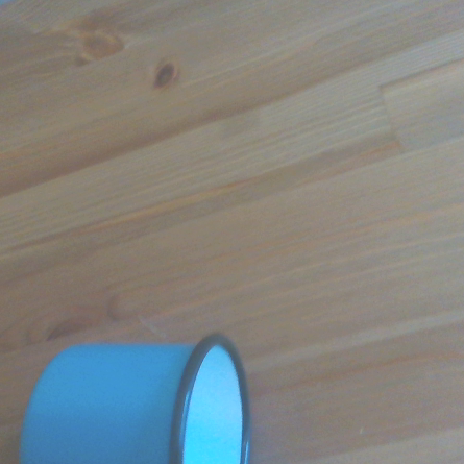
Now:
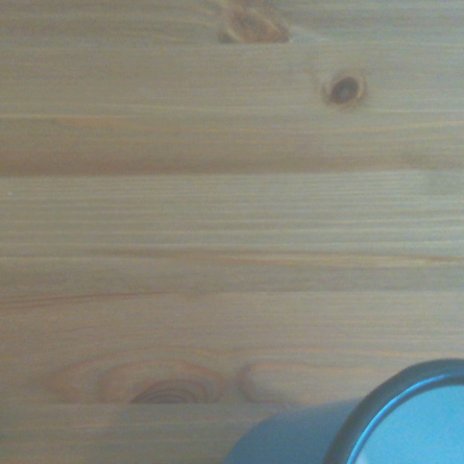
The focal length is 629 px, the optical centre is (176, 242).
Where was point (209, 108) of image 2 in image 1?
[73, 121]
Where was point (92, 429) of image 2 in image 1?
[25, 360]
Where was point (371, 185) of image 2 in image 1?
[186, 144]
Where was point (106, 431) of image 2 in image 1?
[33, 359]
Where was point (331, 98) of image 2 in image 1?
[155, 84]
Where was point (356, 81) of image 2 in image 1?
[172, 65]
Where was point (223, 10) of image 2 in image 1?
[76, 40]
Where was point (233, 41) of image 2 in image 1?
[86, 62]
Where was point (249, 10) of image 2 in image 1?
[93, 33]
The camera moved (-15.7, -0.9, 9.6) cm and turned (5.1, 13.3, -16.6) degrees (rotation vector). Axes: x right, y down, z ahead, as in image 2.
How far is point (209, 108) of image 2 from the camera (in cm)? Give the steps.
Match in image 1: (73, 121)
Lens distortion: small
Without the rotation = (73, 121) rotated by (-5.1, -13.3, 16.6) degrees = (-47, 125)
Parallax in x = -47 - 209 = -256 px
Pixels from centre = -47 - 176 = -223 px
Depth = (focal length · move right - pixels from centre · move ahead) / parallax = (629 · (-15.7) - (-223) · 9.6) / (-256) = (-9875.3 - (-2140.8)) / (-256) = -7734.5 / (-256) = 30.2 cm
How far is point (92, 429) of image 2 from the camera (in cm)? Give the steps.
Match in image 1: (25, 360)
Lens distortion: small
Without the rotation = (25, 360) rotated by (-5.1, -13.3, 16.6) degrees = (-185, 356)
Parallax in x = -185 - 92 = -277 px
Pixels from centre = -185 - 176 = -361 px
Depth = (focal length · move right - pixels from centre · move ahead) / parallax = (629 · (-15.7) - (-361) · 9.6) / (-277) = (-9875.3 - (-3465.6)) / (-277) = -6409.7 / (-277) = 23.1 cm
